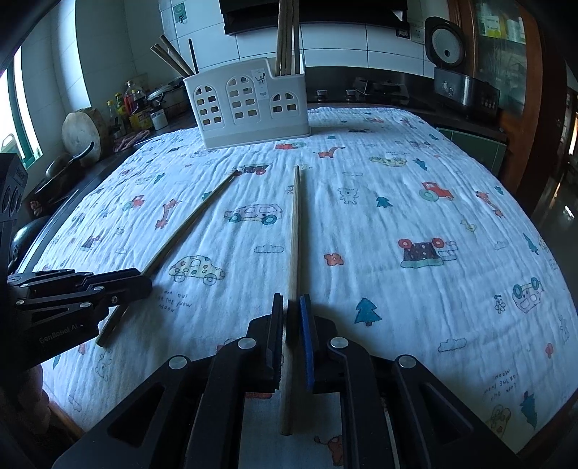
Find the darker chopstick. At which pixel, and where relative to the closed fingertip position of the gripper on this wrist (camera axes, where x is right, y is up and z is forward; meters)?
(182, 232), offset (-0.099, 0.049, 0.062)

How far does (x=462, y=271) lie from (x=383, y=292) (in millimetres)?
70

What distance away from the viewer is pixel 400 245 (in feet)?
0.494

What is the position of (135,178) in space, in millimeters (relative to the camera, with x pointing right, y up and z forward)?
(-290, 129, 336)

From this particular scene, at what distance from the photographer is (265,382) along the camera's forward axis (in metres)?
0.066

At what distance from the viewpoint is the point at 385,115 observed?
41.0 cm

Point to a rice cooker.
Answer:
[452,61]

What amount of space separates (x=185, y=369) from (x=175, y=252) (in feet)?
0.440

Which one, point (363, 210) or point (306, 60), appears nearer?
point (363, 210)

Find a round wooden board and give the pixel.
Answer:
(81, 132)

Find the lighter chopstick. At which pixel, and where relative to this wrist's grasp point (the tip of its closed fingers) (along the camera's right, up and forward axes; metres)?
(295, 235), offset (0.004, 0.044, 0.036)

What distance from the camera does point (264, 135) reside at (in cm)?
32.7

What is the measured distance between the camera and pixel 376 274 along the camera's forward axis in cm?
13.7

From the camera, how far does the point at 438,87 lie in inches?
24.21

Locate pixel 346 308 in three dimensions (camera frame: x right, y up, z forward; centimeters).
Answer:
(3.5, -3.7, 12.4)

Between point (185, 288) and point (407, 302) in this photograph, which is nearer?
point (407, 302)

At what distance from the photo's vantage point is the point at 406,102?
62.8cm

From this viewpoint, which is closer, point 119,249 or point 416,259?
point 416,259

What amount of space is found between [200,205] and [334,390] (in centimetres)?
20.0

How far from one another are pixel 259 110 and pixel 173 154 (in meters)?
0.206

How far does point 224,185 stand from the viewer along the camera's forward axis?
23.8 cm
